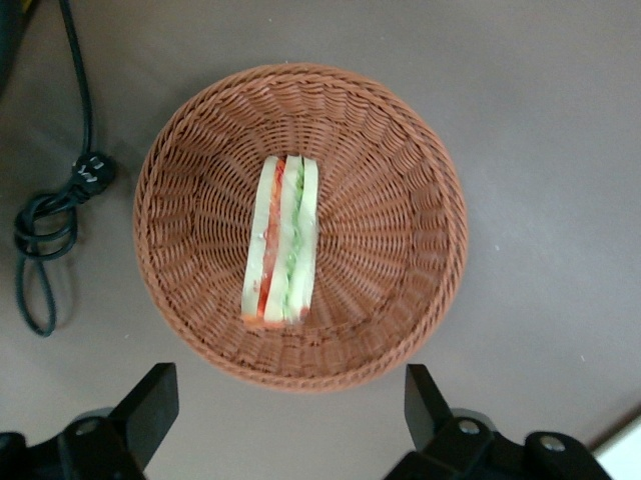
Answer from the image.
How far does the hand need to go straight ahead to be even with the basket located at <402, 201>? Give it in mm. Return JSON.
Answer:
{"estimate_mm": 216}
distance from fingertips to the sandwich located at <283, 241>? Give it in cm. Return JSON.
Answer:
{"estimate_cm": 15.3}
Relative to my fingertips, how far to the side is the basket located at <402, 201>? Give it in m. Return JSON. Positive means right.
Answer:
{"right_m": 0.088}
